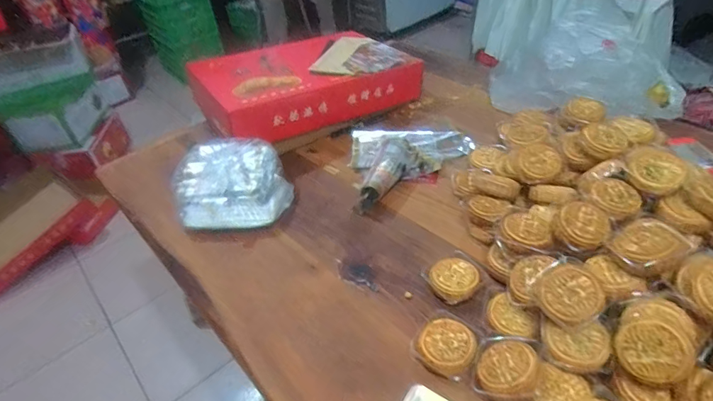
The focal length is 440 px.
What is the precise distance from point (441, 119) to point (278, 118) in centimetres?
36.1

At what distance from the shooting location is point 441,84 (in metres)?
1.089

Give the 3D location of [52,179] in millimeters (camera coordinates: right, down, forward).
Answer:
(-1432, -99, 2079)

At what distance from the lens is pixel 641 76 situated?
0.862 metres

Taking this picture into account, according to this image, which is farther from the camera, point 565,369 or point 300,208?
point 300,208

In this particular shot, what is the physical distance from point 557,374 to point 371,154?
509mm

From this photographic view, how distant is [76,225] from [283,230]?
4.840 feet

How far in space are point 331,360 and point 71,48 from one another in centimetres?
221.9

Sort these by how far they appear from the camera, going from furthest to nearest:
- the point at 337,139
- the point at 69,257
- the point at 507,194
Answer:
the point at 69,257 > the point at 337,139 > the point at 507,194

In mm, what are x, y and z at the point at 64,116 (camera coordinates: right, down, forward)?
(-1503, -432, 2267)

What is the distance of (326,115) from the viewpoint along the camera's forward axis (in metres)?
0.947

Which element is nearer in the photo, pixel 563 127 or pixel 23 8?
pixel 563 127

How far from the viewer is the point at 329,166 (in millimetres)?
887

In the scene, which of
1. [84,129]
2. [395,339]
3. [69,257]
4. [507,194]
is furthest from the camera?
[84,129]

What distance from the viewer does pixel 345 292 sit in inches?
25.13

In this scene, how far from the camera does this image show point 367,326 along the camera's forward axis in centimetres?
59.3

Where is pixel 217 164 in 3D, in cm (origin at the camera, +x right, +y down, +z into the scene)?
(-24.8, -6.4, 78.4)

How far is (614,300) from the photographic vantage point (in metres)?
0.481

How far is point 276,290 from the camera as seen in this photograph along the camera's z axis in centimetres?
65.6

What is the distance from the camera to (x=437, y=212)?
75.4 centimetres

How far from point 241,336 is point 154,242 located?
0.846 feet

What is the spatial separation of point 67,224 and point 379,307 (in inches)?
67.35
